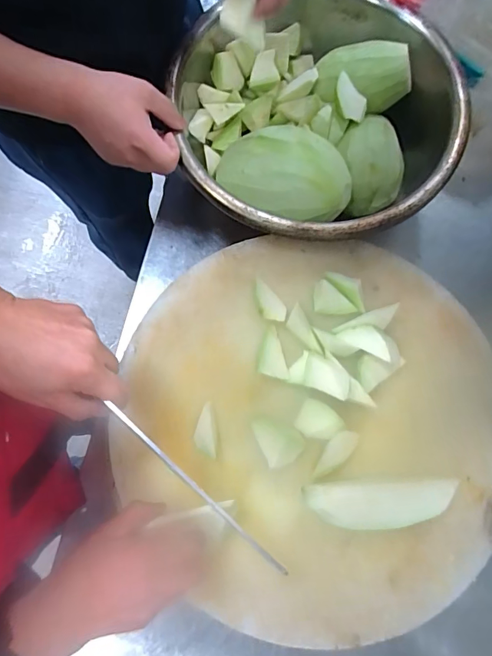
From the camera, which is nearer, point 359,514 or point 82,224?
point 359,514

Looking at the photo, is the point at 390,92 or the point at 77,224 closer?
the point at 390,92

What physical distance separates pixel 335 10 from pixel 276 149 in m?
0.265

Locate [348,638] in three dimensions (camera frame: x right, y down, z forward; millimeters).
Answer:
(96, 295, 418)

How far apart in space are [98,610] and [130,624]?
0.093 feet

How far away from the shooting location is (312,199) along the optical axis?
0.497 m

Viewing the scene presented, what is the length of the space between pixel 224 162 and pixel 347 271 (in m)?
0.206

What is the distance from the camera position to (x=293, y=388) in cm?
46.4

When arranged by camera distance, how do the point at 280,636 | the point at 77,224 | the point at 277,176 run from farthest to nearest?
the point at 77,224 > the point at 277,176 > the point at 280,636

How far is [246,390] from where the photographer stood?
46.8 cm

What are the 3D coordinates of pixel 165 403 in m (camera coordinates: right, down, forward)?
(-0.088, 0.081, 0.464)

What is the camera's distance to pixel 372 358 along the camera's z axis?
1.552 ft

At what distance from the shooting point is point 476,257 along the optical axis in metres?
0.620

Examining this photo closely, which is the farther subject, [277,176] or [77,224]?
[77,224]

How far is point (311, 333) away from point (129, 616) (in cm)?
31.0

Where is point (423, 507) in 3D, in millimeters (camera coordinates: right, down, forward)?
(165, 169, 422)

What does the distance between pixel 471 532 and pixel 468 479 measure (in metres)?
0.051

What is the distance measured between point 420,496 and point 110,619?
0.292m

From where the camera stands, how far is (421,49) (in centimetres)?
59.2

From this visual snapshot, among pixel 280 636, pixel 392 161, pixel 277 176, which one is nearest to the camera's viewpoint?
pixel 280 636

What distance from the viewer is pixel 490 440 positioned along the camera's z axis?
18.38 inches

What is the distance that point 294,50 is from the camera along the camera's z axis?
2.036 feet

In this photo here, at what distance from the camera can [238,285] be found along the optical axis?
48.9cm
